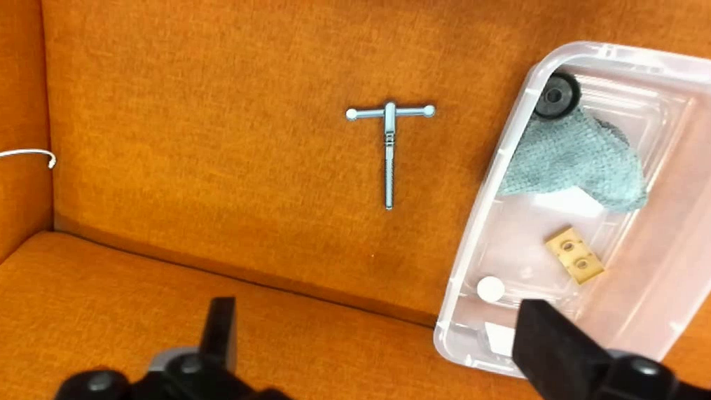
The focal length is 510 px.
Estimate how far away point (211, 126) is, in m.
0.738
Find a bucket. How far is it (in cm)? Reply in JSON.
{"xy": [685, 245], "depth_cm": 62.0}
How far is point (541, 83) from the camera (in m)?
0.516
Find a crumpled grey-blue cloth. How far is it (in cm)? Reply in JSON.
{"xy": [576, 160], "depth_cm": 62.0}
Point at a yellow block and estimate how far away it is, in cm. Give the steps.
Pixel: (575, 255)
Edges: (556, 233), (593, 278)
Size in the image = √((593 - 556)² + (278 - 233)²) = 58 px
Physical size ≈ 8.2 cm
Distance from the camera = focal length × physical size / size in the image = 510 × 8.2 / 58 = 72.1 cm
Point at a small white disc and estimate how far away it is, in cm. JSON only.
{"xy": [489, 288], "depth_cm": 77.3}
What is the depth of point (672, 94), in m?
0.623
